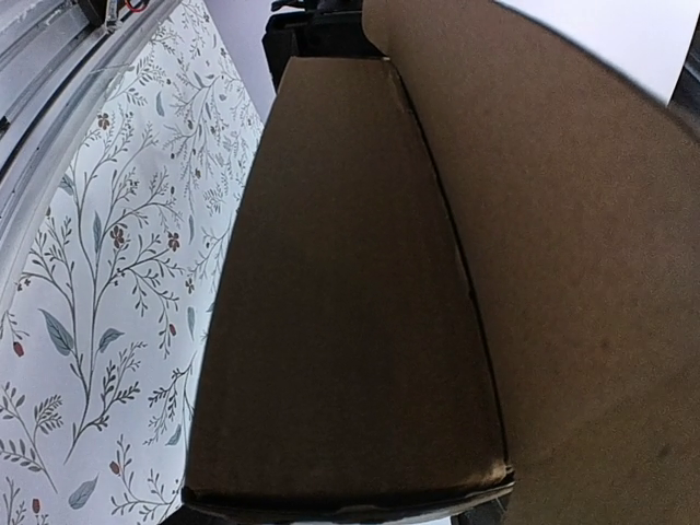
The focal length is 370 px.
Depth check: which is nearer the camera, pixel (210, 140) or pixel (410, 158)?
pixel (410, 158)
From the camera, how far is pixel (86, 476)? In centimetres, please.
~16 centimeters
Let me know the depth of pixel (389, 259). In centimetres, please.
~8 centimeters
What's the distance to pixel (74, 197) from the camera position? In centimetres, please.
~20 centimeters
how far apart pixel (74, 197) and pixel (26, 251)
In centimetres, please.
~6 centimeters
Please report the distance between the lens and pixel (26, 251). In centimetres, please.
~16 centimeters
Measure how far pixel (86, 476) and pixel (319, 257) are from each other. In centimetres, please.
~22 centimeters
